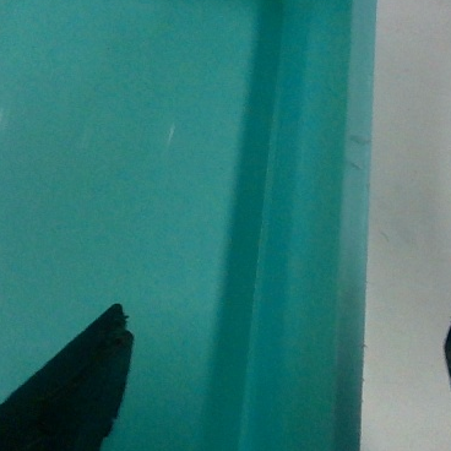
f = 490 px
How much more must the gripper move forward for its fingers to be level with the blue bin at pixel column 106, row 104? 10.0 centimetres or so.
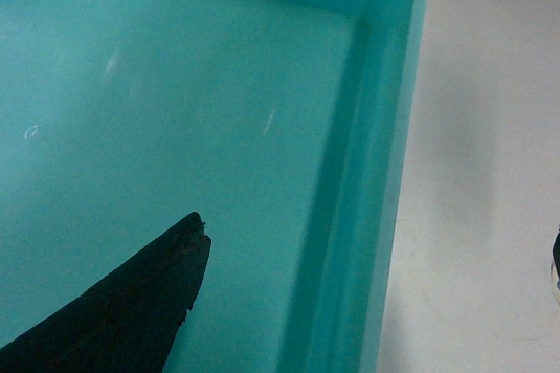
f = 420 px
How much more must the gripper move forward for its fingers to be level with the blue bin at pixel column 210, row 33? 14.8 centimetres or so.
